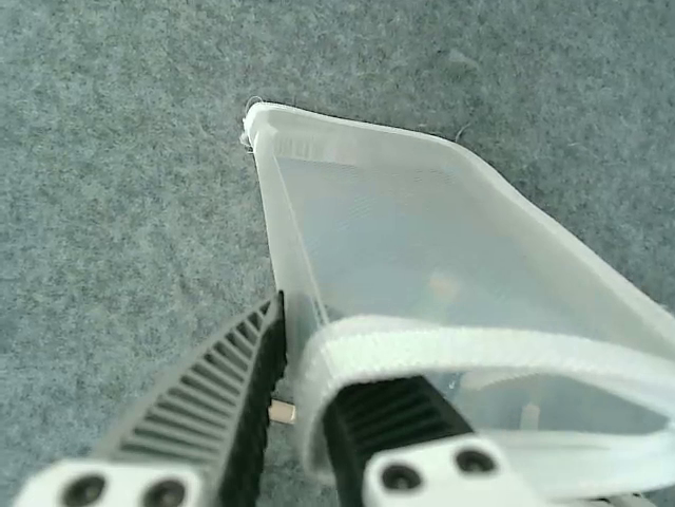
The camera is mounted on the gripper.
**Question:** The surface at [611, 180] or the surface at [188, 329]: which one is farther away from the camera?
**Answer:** The surface at [611, 180].

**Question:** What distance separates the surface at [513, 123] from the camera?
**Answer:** ~30.9 cm.

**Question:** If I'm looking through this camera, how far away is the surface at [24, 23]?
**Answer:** ~23.8 cm.

